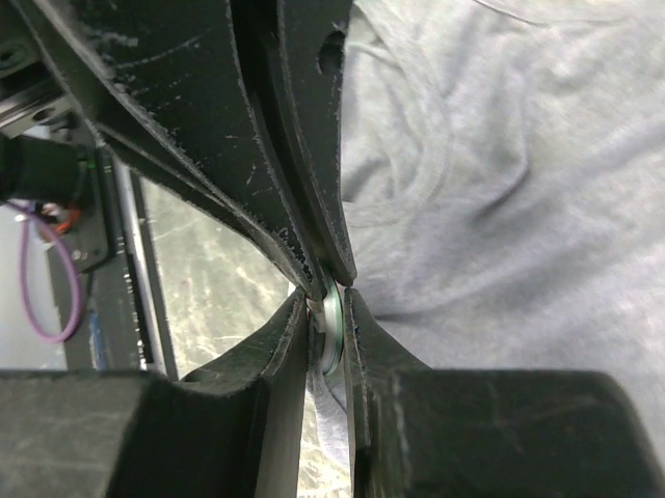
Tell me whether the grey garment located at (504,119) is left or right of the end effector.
Right.

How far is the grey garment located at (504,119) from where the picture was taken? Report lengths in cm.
22.2 cm.

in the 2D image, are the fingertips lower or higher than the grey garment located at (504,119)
Lower.

